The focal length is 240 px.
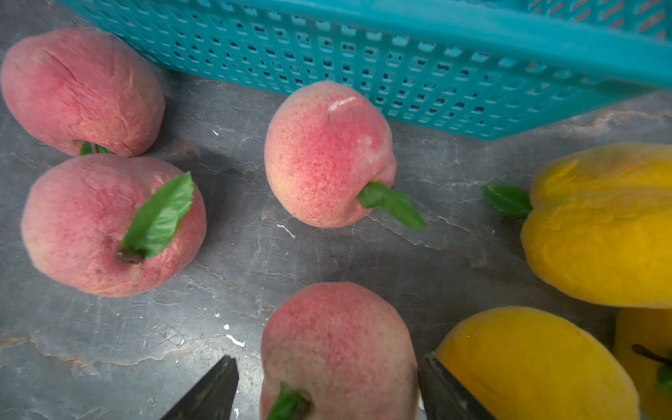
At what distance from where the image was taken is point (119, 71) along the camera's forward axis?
0.440 ft

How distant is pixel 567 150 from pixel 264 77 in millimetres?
224

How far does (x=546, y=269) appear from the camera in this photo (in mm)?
124

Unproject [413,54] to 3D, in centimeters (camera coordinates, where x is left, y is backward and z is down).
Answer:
(-3.7, -10.2, -6.3)

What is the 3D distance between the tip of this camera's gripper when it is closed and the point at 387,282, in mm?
74

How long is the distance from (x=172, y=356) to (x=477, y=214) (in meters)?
0.224

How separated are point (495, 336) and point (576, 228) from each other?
0.061 metres

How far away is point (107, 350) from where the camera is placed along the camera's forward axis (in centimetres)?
15.4

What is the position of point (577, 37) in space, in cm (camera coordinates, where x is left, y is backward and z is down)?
(-7.4, -7.0, -4.7)

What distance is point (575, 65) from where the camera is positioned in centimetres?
7.1

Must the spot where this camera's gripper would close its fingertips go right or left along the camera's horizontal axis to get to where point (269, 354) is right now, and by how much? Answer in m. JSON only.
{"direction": "left", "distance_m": 0.025}

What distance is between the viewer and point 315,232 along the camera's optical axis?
16.6 centimetres

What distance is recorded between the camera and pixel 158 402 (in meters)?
0.148

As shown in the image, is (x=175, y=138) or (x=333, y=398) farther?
(x=175, y=138)

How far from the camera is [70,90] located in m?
0.121

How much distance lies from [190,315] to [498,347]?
0.176 m

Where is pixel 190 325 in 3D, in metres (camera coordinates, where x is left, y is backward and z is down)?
(0.092, -0.156, 0.072)

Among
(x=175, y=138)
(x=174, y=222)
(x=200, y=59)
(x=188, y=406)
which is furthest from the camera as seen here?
(x=175, y=138)

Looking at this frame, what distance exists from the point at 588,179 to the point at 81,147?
28.1 centimetres

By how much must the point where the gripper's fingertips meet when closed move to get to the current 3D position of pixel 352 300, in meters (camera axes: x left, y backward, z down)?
(-0.010, -0.008, -0.013)

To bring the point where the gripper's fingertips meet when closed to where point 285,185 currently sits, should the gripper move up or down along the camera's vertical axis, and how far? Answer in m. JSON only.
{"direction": "up", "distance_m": 0.062}

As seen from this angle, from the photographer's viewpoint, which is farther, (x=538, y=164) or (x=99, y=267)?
(x=538, y=164)

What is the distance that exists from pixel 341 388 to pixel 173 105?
0.215m

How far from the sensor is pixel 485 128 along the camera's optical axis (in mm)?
151

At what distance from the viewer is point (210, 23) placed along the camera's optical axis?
118 mm

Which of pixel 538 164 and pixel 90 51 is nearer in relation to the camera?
pixel 90 51

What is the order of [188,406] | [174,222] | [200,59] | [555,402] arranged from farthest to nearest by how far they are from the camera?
[200,59]
[174,222]
[555,402]
[188,406]
